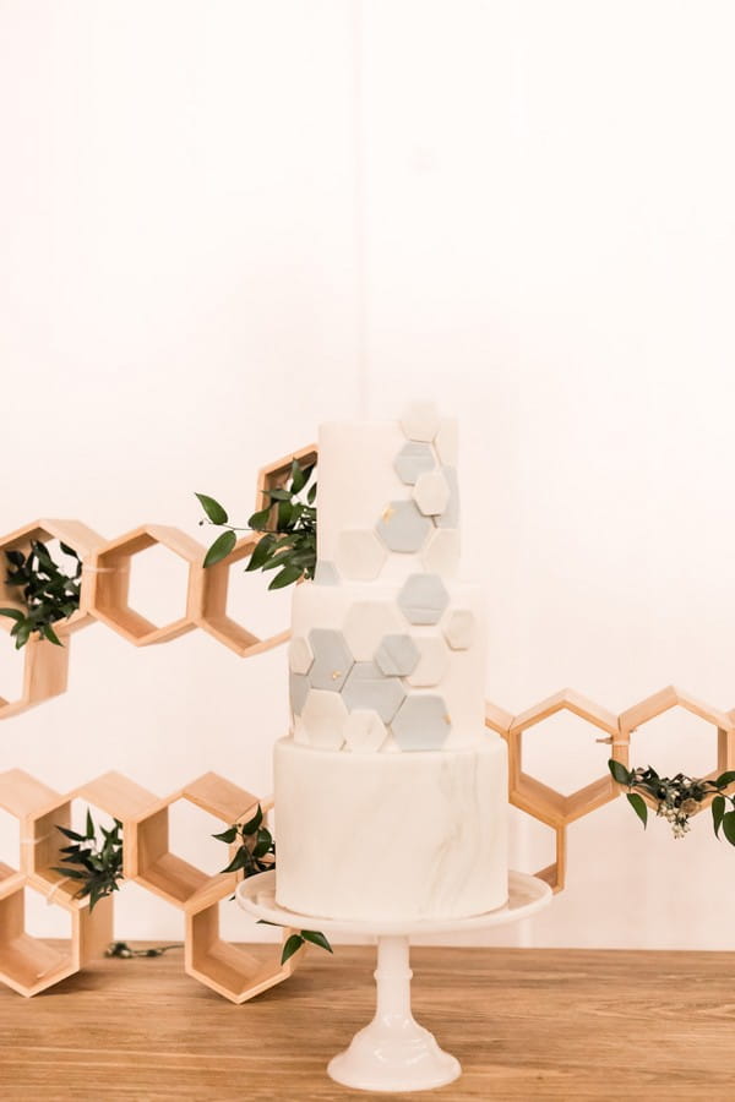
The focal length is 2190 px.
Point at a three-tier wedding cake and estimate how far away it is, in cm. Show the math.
Location: (388, 694)
Opposite edges: (385, 423), (392, 918)
Size in the image = sqrt((392 - 385)^2 + (918 - 423)^2) = 495 px
Physical size ≈ 51.5 cm
Depth = focal length * physical size / size in the image = 2190 * 51.5 / 495 = 227.8 cm
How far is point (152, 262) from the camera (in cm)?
293.5
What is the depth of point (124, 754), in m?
2.933
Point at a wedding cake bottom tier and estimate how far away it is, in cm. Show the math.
Location: (391, 833)
Opposite edges: (276, 833), (506, 830)
Size in the image = sqrt((506 - 276)^2 + (833 - 830)^2) = 230 px
Physical size ≈ 23.6 cm
Depth = focal length * physical size / size in the image = 2190 * 23.6 / 230 = 224.7 cm
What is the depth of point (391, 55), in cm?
288.5
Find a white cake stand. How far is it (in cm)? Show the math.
Location: (393, 1018)
Opposite edges: (330, 1074), (511, 873)
Size in the image = sqrt((511 - 330)^2 + (1074 - 873)^2) = 270 px
Physical size ≈ 28.8 cm
Depth = focal length * physical size / size in the image = 2190 * 28.8 / 270 = 233.6 cm
